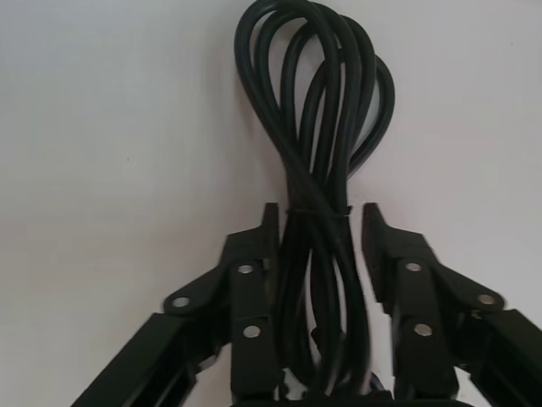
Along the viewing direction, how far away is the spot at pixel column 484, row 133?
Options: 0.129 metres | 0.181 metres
0.181 metres
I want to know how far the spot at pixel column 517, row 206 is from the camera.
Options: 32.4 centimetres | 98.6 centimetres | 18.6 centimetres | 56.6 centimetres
18.6 centimetres
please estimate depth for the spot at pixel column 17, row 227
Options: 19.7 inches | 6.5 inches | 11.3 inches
6.5 inches
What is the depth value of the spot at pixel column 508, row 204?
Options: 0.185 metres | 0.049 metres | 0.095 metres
0.185 metres
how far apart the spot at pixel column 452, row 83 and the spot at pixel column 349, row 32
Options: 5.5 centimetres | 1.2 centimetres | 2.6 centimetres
5.5 centimetres
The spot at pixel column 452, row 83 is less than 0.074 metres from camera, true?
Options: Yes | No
No
